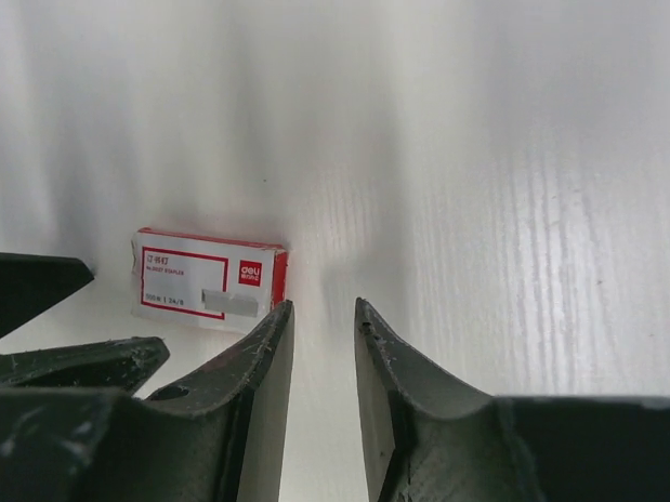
**Question:** How far from pixel column 22, row 222 is pixel column 555, row 222? Report lengths in mm. Number only.
**Answer:** 248

**Question:** Depth of pixel column 22, row 222 from the viewer? Report lengths in mm. Number only.
**Answer:** 214

**Question:** What's the difference between how far pixel column 195, row 307 is and how far pixel column 574, row 211 is from the camera? Report lengths in mm. Number only.
**Answer:** 32

